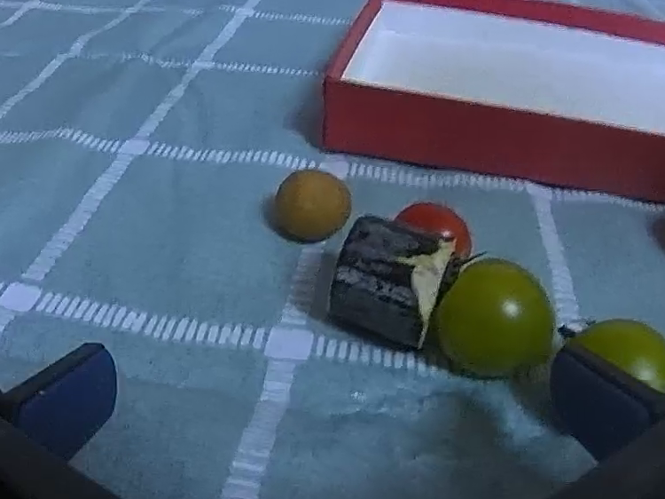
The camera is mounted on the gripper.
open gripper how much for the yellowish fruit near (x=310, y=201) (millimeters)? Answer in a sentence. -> To fit around the yellowish fruit near (x=310, y=201), the fingers should spread 27 mm.
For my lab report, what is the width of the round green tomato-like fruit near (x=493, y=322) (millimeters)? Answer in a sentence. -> A gripper closing on the round green tomato-like fruit near (x=493, y=322) needs an opening of about 33 mm.
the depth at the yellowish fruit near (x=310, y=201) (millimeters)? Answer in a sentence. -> The camera sees the yellowish fruit near (x=310, y=201) at a depth of 228 mm.
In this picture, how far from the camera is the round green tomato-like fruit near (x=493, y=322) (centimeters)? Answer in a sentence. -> Looking through the camera, the round green tomato-like fruit near (x=493, y=322) is about 17.3 cm away.
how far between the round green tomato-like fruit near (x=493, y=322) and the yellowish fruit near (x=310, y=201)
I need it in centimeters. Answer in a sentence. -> Measured point to point, the round green tomato-like fruit near (x=493, y=322) and the yellowish fruit near (x=310, y=201) are 8.1 cm apart.
